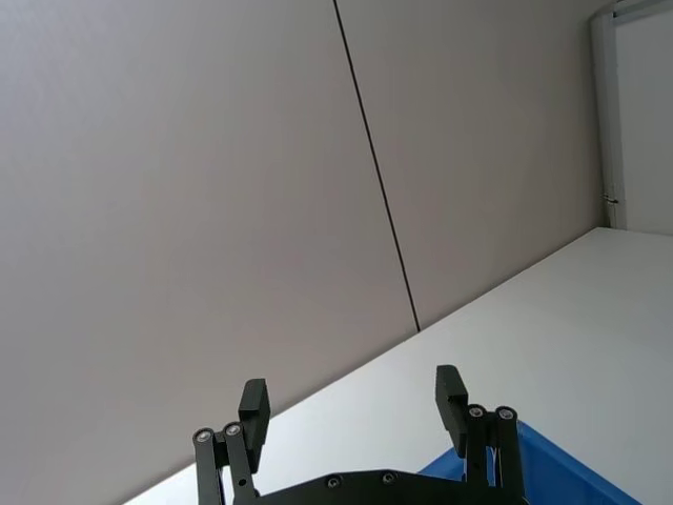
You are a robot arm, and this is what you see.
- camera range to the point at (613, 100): 639 mm
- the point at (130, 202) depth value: 408 mm
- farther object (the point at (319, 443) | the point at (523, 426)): The point at (319, 443)
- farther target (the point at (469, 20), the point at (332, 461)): The point at (469, 20)
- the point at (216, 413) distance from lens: 485 mm
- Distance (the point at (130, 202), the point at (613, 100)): 699 mm
